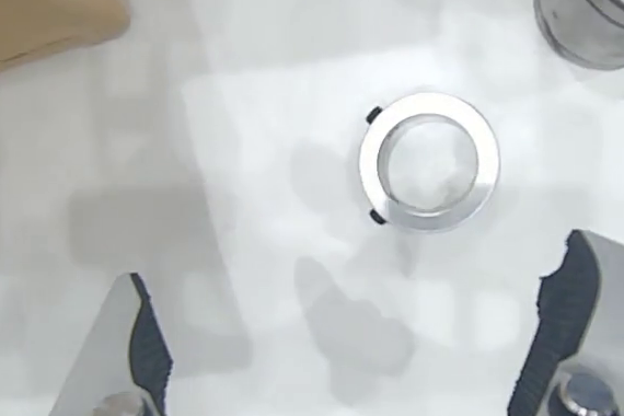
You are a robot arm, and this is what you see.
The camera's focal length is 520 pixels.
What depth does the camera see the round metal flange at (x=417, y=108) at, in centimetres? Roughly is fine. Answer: 19
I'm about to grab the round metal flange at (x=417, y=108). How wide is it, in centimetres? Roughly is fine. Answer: 5
